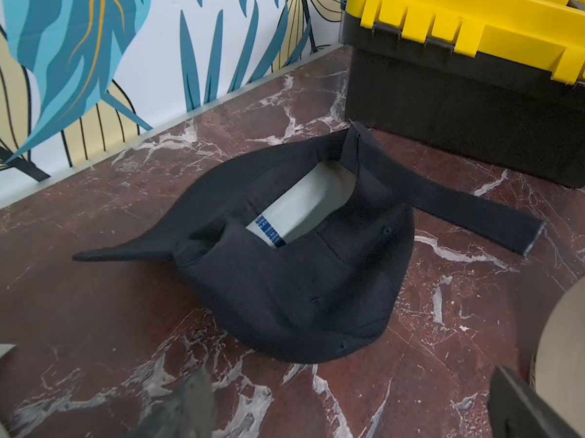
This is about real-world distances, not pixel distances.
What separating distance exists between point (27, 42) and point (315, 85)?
312 millimetres

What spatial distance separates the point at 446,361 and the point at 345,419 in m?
0.09

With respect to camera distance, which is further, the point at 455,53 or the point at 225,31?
the point at 225,31

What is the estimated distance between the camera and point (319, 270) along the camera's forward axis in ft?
0.89

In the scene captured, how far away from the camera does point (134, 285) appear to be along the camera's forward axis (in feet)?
0.93

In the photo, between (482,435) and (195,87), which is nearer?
(482,435)

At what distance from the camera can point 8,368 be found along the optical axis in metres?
0.25

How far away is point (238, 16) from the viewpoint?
0.44m

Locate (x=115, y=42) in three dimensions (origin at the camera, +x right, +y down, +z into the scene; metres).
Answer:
(-0.173, -0.167, 0.354)

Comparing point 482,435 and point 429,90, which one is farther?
point 429,90

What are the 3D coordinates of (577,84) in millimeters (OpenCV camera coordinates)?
(278, -122, 267)

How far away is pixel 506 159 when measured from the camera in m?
0.38

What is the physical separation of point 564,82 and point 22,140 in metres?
0.52

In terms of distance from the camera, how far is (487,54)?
0.952 feet

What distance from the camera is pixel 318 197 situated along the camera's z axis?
11.41 inches

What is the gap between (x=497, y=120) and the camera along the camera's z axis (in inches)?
13.40

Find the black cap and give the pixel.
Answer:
(303,278)

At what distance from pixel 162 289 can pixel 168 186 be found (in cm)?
10.7
